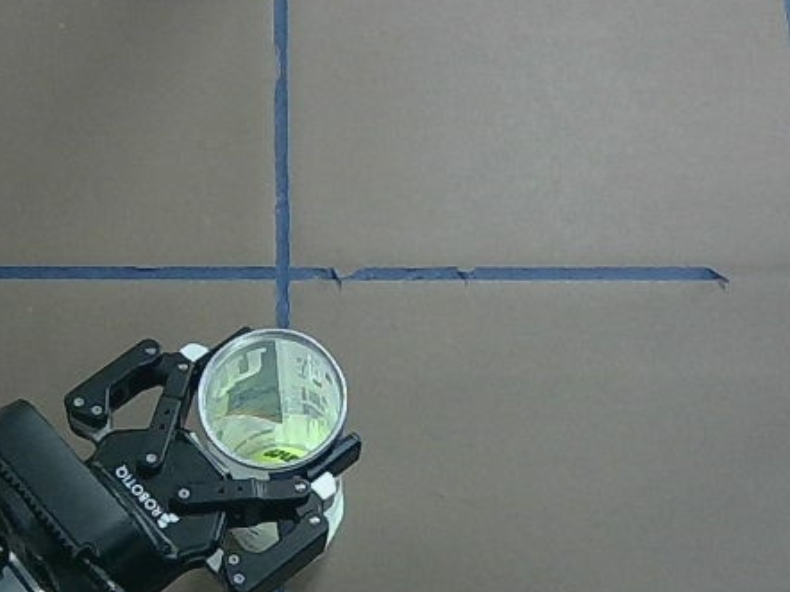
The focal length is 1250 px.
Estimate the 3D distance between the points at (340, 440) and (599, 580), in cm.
27.1
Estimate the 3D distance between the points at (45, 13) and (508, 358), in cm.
45.3
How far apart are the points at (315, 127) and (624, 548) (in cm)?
38.4
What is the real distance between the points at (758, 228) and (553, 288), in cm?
16.4
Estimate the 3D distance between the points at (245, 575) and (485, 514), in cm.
28.1
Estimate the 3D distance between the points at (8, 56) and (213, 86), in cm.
16.2
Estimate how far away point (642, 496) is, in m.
0.84
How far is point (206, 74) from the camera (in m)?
0.96
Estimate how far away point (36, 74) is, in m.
0.96
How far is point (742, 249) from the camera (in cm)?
90.8
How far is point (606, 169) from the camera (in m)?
0.93
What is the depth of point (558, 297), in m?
0.89
